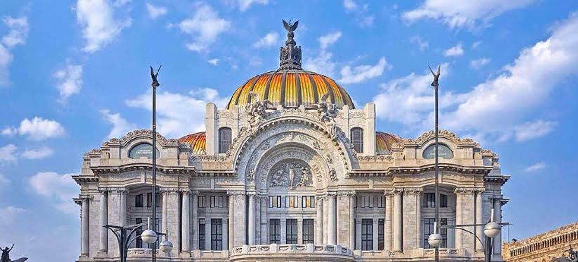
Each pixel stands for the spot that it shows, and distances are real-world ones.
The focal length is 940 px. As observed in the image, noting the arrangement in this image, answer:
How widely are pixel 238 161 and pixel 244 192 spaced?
8.84ft

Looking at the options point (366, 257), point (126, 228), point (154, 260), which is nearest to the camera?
point (126, 228)

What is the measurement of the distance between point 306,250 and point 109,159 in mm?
18497

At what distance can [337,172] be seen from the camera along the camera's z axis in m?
79.2

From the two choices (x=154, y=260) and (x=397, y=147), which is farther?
(x=397, y=147)

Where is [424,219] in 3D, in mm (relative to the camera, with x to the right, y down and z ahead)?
(11583, 7500, 79812)

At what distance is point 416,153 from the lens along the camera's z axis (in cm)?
7806

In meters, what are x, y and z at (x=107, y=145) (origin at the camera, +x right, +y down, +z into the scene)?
(-15.30, 1.26, 78.75)

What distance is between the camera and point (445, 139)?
77875 mm

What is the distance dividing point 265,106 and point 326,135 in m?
5.64

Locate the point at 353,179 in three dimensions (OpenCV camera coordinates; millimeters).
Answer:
(5471, 4108, 79125)

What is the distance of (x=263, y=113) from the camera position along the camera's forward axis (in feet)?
257

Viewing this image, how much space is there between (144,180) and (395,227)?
21108 mm

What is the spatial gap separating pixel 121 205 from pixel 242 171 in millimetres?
10463

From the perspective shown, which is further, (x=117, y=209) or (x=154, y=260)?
(x=117, y=209)

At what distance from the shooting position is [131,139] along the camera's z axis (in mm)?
78125

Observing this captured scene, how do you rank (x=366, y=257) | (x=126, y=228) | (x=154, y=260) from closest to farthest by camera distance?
(x=126, y=228) → (x=154, y=260) → (x=366, y=257)

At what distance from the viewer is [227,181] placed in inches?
3118

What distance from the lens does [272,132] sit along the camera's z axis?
3113 inches

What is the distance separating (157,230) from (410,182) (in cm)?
2167

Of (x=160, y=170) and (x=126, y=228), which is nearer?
(x=126, y=228)

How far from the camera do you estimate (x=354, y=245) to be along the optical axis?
261 feet

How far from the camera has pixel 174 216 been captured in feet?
255
